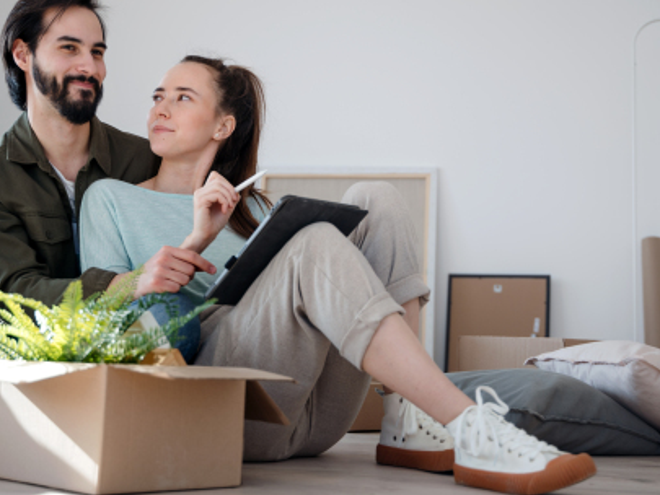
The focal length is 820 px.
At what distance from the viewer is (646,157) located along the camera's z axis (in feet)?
14.7

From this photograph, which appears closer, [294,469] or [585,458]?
[585,458]

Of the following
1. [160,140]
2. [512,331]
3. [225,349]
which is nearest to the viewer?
[225,349]

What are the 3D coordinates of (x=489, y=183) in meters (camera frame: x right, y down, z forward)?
(0.91, -0.37, 4.65)

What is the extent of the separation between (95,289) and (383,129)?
11.2 ft

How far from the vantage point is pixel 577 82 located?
15.2 feet

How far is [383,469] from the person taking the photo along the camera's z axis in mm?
1554

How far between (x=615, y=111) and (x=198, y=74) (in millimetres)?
3150

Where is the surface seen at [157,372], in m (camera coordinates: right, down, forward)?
(-0.23, 0.17, 1.08)

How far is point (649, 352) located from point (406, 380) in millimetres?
1071

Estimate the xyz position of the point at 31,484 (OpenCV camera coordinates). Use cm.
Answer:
(-45, 36, 122)

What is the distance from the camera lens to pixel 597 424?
2.01 metres

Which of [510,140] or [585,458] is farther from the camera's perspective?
[510,140]

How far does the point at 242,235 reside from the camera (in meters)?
1.86

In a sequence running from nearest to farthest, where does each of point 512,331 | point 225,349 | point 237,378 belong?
1. point 237,378
2. point 225,349
3. point 512,331

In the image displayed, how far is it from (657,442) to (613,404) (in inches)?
5.9

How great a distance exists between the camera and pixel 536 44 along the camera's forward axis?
15.4 feet

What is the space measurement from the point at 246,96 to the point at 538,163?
9.23ft

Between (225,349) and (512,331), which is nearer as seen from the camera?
(225,349)

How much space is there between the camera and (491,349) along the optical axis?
3.94m

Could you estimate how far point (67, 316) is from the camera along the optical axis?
1.15m

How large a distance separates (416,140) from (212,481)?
147 inches

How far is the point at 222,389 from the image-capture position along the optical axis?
1.24 meters
